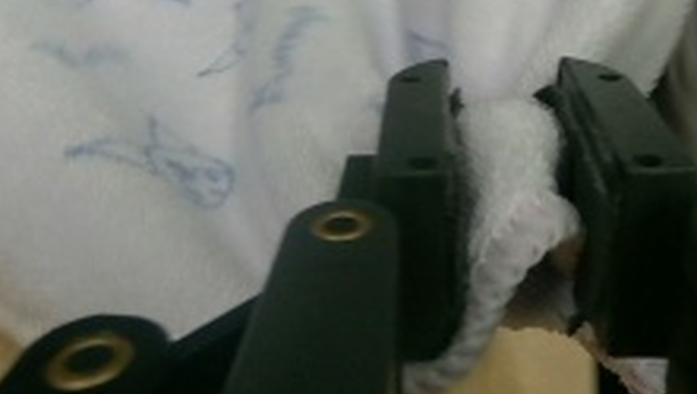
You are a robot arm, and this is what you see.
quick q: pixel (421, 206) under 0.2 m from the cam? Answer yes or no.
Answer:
yes
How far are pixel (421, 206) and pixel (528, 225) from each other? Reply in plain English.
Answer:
roughly 0.016 m
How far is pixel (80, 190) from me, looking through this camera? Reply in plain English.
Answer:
About 0.151 m from the camera.
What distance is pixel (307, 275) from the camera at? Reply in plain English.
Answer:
It's 0.070 m away.
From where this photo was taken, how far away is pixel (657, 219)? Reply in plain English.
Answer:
Around 0.076 m.
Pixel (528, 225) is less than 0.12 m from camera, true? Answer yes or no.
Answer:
yes
